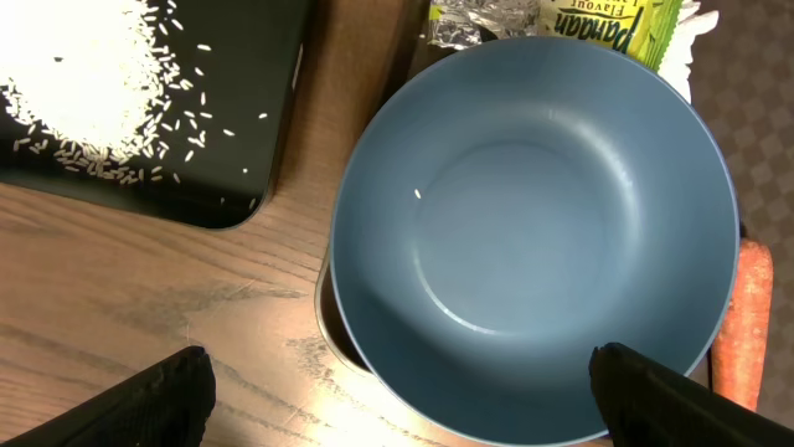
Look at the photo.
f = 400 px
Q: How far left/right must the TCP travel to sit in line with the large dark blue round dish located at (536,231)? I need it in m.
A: right by 0.082
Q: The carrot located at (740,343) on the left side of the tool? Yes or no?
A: no
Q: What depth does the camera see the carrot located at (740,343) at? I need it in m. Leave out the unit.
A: 0.231
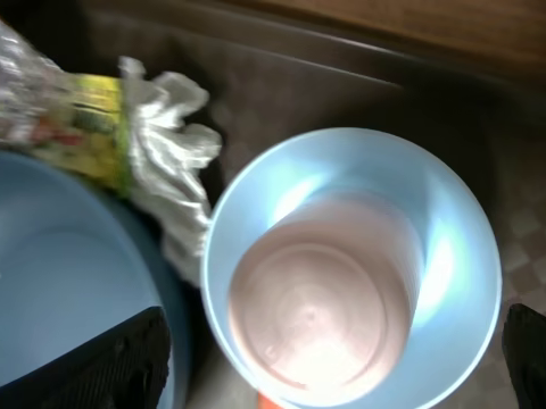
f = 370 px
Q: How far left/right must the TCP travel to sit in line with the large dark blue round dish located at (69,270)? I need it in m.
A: left by 0.158
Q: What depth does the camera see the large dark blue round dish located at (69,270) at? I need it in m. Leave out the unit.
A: 0.223
